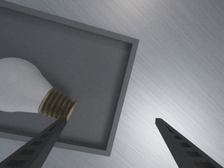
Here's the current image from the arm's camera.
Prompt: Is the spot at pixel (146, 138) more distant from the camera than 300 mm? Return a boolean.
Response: False

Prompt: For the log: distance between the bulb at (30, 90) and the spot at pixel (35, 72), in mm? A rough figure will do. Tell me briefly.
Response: Looks like 17 mm.

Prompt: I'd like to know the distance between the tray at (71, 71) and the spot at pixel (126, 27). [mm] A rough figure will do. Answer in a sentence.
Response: I'd say 78 mm.

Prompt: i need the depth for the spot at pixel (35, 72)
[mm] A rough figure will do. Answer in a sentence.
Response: Its depth is about 126 mm.

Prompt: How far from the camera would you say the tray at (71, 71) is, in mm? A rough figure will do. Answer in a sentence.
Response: It's about 159 mm away.

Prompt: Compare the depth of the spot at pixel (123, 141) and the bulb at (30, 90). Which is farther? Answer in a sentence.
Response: I think the spot at pixel (123, 141).

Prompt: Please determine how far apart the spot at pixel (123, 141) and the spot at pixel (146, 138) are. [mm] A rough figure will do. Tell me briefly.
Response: Just about 28 mm.

